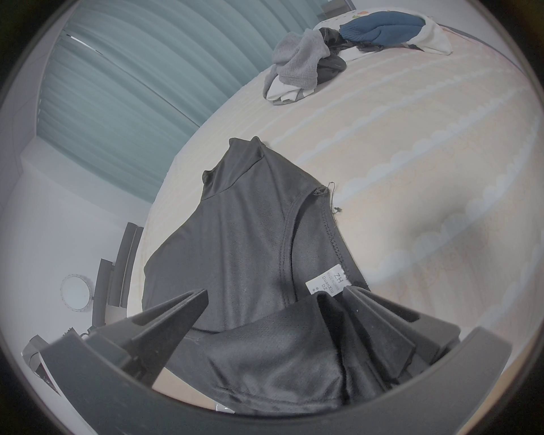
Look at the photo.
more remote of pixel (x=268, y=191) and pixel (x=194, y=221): pixel (x=194, y=221)
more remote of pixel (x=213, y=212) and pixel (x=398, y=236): pixel (x=213, y=212)
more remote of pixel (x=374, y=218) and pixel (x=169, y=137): pixel (x=169, y=137)
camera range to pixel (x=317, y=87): 24 cm
